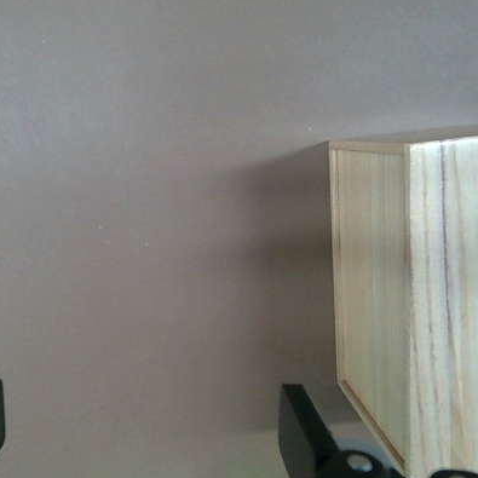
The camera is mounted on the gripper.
Measured left/right from the fingertips, the block sits twenty-five centimetres right.
The block is at a depth of forty-two centimetres.
